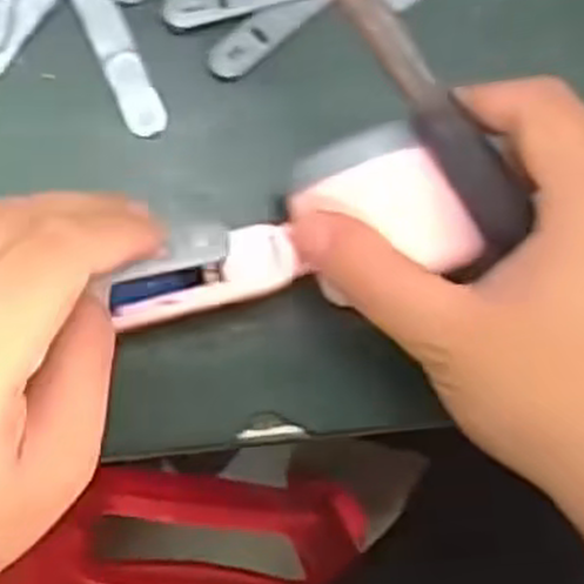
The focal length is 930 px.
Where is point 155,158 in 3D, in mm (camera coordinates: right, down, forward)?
(-54, -53, 363)

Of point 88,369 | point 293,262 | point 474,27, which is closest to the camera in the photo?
point 88,369

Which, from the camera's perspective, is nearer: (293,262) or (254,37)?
(293,262)

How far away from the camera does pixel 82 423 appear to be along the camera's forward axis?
0.271 metres

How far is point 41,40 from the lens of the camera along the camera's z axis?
0.360 metres

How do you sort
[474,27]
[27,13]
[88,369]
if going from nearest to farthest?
[88,369] → [27,13] → [474,27]

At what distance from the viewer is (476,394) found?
0.971ft

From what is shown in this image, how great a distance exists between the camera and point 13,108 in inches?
14.10

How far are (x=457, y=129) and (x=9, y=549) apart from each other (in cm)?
19.2

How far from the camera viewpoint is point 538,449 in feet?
0.956

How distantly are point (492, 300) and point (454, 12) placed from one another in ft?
0.494

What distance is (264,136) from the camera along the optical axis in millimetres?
369

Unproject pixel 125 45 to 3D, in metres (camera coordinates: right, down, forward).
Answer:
(-0.066, -0.098, 0.364)

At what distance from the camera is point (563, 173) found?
29.6 centimetres

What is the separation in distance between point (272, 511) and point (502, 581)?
48.6 centimetres

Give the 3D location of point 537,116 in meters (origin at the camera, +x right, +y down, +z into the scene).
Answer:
(0.075, -0.055, 0.305)

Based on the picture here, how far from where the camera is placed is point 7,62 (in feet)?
1.172

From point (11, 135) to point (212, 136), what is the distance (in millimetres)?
80

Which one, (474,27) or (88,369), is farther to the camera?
(474,27)

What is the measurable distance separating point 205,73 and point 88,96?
0.047 meters

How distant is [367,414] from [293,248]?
0.079 m

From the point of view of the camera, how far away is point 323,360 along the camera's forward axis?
36.4cm

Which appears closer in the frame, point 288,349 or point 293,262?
point 293,262
